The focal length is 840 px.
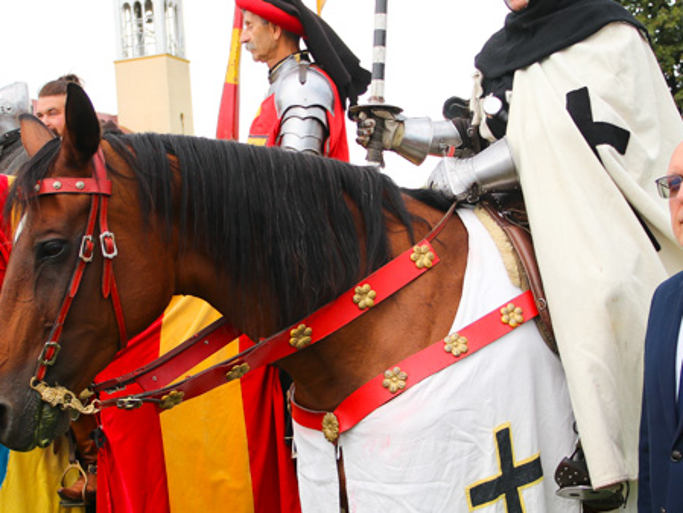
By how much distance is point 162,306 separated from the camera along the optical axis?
2.34 m

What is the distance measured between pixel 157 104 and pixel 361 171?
1680 inches

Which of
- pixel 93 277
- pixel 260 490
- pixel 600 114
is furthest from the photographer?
pixel 260 490

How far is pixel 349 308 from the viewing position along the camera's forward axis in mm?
2391

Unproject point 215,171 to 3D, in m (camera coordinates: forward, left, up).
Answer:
(2.33, 0.35, 0.23)

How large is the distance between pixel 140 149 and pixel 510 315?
3.70ft

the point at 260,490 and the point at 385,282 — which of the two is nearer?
the point at 385,282

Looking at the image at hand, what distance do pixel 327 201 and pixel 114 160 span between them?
0.61m

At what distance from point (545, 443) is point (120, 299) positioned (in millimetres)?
1255

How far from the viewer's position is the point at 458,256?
254 cm

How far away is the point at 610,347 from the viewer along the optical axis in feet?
7.77

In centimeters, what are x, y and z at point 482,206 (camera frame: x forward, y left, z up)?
(277, -46, 16)

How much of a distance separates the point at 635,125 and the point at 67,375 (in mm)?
1850

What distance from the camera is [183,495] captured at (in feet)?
10.6

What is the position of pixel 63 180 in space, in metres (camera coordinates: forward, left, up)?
(2.13, 0.71, 0.19)

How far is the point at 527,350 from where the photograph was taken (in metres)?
2.40

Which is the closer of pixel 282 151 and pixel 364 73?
pixel 282 151

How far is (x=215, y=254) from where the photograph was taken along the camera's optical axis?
2.35 meters

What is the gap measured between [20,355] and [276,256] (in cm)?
72

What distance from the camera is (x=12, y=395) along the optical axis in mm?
2065

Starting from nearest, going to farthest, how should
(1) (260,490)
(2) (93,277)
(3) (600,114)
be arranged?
(2) (93,277), (3) (600,114), (1) (260,490)

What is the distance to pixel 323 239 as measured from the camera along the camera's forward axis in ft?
7.86
